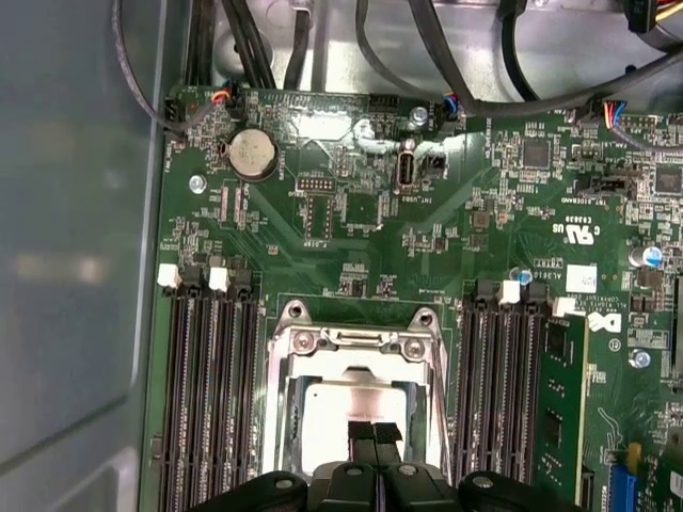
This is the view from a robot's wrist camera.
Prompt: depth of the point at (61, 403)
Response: 131 mm.

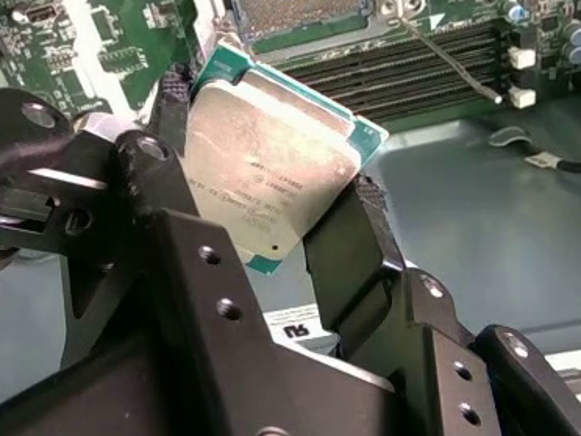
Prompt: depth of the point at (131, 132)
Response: 117 mm.

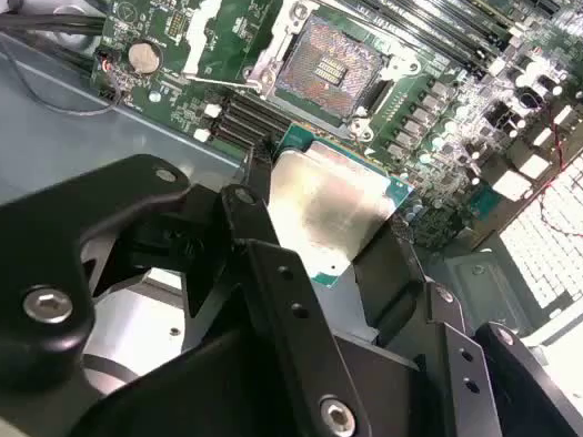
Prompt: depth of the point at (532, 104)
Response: 297 mm.

